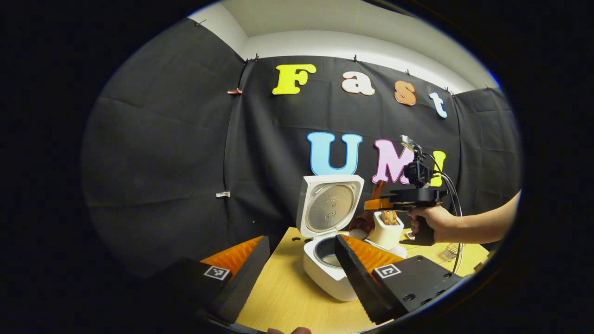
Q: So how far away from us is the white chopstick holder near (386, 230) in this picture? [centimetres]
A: 51.0 centimetres
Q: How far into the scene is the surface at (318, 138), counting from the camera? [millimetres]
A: 831 millimetres
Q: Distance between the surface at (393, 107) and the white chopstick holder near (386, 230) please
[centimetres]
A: 85.3 centimetres
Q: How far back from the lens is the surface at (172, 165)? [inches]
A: 18.8 inches
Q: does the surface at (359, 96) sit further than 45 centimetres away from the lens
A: yes
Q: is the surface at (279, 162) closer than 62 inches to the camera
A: yes
